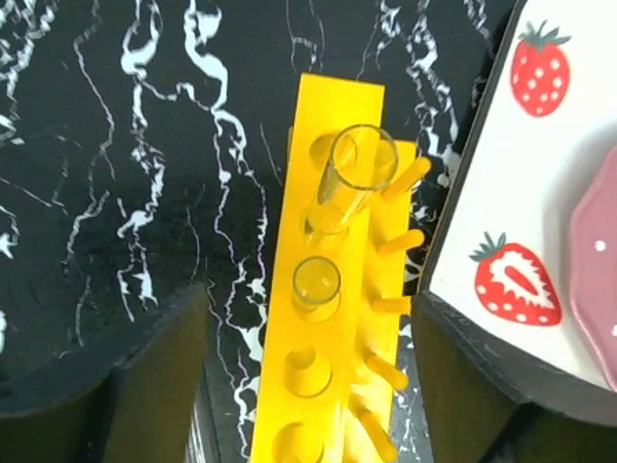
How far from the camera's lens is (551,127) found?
33.9 centimetres

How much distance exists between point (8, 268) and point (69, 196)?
2.11 inches

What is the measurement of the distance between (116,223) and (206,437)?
0.14 m

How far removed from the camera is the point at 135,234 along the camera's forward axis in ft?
1.05

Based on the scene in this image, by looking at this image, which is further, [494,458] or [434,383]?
[434,383]

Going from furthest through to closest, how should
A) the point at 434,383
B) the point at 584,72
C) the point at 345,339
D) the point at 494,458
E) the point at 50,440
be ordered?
1. the point at 584,72
2. the point at 345,339
3. the point at 434,383
4. the point at 494,458
5. the point at 50,440

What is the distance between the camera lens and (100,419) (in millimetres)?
76

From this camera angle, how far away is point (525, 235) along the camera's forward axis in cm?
32.9

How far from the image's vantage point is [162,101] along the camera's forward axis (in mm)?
331

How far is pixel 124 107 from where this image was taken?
1.079 ft

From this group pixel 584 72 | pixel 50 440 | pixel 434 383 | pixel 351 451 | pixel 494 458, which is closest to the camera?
pixel 50 440

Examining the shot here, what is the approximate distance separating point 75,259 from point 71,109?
0.09 metres

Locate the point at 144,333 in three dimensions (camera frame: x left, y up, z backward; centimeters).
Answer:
(3.2, -2.0, -10.6)

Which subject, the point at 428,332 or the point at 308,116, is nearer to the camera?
the point at 428,332

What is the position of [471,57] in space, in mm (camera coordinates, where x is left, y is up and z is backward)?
(-106, 113, -346)

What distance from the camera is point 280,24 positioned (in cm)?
34.1

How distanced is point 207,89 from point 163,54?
0.04 meters

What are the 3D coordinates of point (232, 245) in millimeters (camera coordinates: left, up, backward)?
(45, -8, -323)

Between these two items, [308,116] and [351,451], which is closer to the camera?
[308,116]

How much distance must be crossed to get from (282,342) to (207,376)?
4.07 inches

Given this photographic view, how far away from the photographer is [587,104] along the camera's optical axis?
34.2cm

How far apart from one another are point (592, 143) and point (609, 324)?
0.376 ft

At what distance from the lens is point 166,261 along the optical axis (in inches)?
12.57
